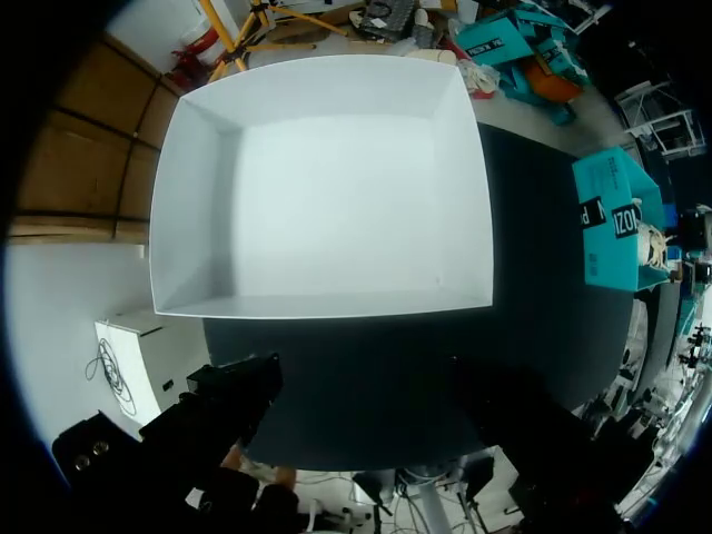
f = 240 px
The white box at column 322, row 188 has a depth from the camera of thirteen inches.
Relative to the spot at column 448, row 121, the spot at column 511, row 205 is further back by three inches.
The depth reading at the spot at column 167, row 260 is nine inches.
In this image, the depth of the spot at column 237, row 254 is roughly thirteen inches.
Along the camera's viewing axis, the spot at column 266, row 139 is thirteen inches out.
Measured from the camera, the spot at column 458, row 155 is ten inches away.
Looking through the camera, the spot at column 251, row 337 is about thirteen inches away.
